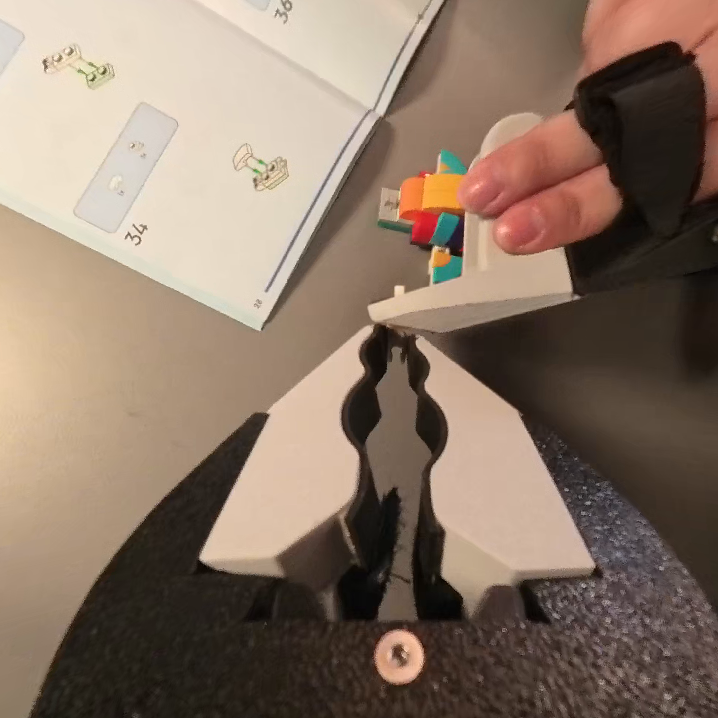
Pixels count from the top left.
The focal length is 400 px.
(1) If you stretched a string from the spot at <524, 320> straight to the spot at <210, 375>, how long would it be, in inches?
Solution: 6.0 in
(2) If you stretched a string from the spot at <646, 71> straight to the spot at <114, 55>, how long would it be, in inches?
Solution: 7.9 in
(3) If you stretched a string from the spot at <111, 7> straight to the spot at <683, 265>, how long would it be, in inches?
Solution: 9.5 in
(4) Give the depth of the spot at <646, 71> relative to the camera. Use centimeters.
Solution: 9.0 cm
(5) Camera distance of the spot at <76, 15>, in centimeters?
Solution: 18.5 cm
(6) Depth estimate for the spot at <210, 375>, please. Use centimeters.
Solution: 17.3 cm
